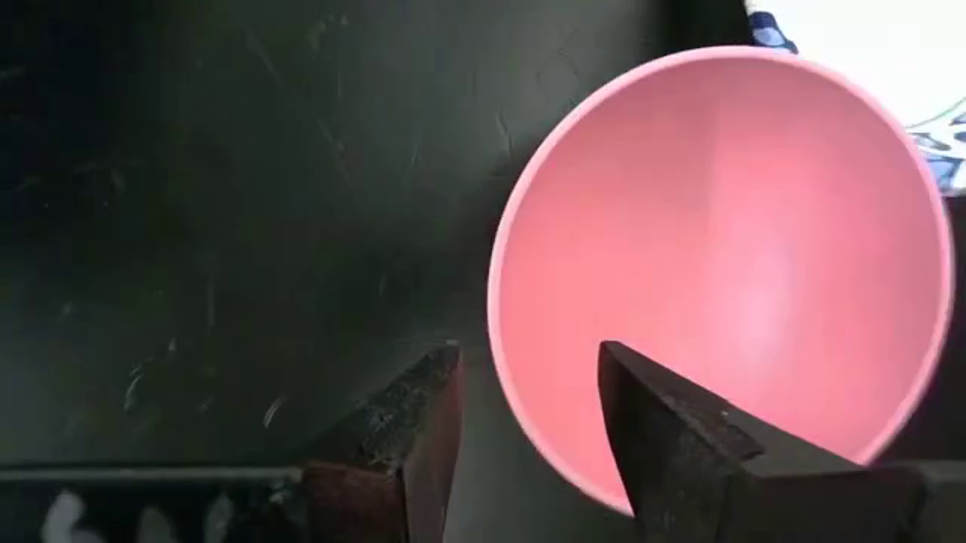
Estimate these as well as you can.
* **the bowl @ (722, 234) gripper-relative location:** 8.8cm to the right / 0.2cm up / 10.1cm forward
